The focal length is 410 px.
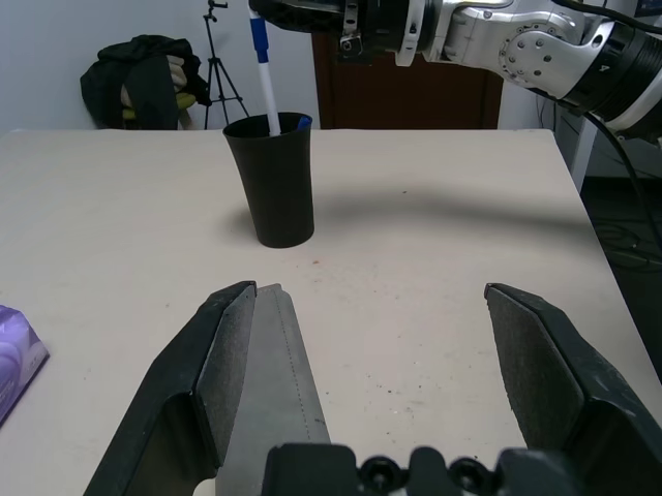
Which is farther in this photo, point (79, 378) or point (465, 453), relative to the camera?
point (79, 378)

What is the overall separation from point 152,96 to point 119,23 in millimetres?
504

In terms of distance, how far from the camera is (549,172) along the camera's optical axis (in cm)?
48.8

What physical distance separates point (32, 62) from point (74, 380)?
1.588 m

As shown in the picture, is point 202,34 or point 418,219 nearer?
point 418,219

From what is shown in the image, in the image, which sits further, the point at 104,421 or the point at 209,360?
the point at 104,421

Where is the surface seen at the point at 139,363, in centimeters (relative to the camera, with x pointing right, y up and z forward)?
(-13.7, -8.2, 28.8)

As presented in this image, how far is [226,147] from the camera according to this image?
70.4 cm

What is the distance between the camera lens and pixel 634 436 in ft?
0.206

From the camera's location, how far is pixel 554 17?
10.58 inches

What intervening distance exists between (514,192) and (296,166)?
0.838ft

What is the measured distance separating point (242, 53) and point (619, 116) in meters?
2.246

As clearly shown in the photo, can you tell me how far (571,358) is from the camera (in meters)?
0.077

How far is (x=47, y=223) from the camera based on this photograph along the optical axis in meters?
0.502

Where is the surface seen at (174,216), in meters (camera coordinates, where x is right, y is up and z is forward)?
(-0.188, 0.038, 0.486)

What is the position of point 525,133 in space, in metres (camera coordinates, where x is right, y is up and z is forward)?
(0.295, 0.174, 0.612)

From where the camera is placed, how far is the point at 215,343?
3.52 inches

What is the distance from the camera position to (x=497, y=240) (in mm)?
377

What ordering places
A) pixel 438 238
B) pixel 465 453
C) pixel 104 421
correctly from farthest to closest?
pixel 438 238 → pixel 104 421 → pixel 465 453

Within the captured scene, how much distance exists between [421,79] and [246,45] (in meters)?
0.949

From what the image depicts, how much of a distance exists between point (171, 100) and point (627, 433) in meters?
1.701

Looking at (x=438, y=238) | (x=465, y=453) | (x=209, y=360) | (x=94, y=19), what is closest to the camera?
(x=209, y=360)

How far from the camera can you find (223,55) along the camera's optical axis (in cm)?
222.2
